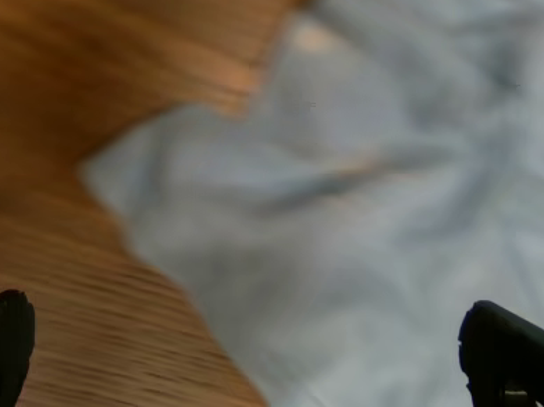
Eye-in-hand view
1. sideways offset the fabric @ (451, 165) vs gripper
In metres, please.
Should be 0.080 m to the right.
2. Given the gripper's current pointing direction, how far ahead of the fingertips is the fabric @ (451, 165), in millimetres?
88 mm forward.
